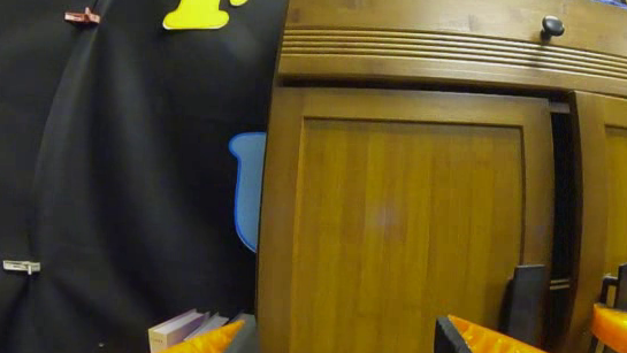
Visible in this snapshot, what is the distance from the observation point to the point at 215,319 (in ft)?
1.901

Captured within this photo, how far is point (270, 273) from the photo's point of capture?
327 mm

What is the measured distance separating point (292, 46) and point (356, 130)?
118 mm

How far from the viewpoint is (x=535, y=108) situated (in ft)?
1.028

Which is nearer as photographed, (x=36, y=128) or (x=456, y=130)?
(x=456, y=130)

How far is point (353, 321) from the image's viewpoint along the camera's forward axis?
321 mm

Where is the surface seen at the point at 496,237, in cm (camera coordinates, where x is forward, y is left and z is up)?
(31.2, -17.0, -6.8)

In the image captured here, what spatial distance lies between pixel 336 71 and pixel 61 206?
0.795m

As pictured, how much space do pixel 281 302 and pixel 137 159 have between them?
0.642 m

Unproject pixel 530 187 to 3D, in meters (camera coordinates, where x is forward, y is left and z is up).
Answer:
(0.308, -0.207, -0.016)

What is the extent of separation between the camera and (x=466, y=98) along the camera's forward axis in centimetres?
32.4

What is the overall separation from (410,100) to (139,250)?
0.735 metres

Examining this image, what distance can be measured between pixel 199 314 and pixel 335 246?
0.391 meters

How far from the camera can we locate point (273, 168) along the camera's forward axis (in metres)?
0.339

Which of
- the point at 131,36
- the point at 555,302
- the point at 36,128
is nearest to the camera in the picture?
the point at 555,302

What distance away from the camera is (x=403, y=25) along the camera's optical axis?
340mm

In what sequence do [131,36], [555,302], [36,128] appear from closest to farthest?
[555,302], [36,128], [131,36]

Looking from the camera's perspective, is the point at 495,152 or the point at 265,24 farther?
the point at 265,24

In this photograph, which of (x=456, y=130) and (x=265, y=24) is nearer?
(x=456, y=130)

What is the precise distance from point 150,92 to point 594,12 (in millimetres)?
906

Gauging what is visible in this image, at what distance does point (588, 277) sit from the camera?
22.7 centimetres

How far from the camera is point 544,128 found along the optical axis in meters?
0.310

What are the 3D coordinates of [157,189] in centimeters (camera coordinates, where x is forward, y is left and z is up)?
(80.3, 36.4, -3.9)
